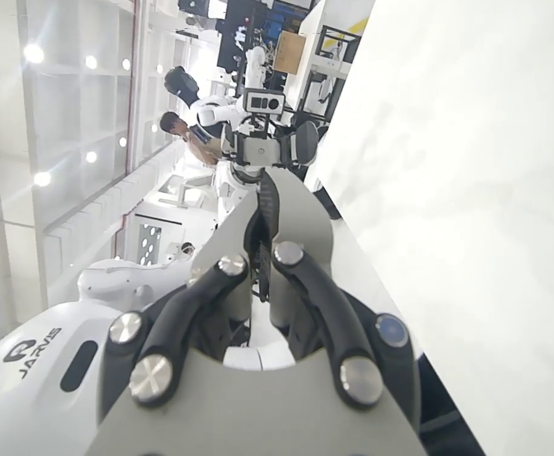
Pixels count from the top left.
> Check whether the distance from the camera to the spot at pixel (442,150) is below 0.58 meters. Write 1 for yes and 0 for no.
1
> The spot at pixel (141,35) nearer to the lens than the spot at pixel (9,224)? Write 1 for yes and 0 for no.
0
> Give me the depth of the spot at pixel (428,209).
about 0.30 meters
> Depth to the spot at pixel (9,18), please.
about 2.12 meters
